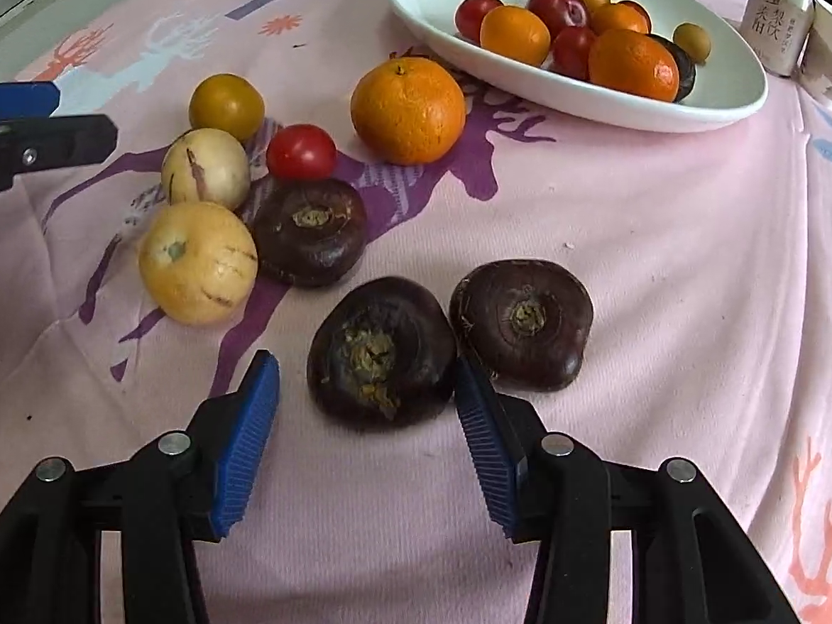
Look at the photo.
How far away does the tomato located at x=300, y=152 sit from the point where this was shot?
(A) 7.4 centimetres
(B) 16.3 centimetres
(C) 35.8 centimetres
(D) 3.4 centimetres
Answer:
(B) 16.3 centimetres
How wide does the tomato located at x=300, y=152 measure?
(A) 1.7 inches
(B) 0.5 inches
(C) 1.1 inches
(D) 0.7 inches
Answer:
(C) 1.1 inches
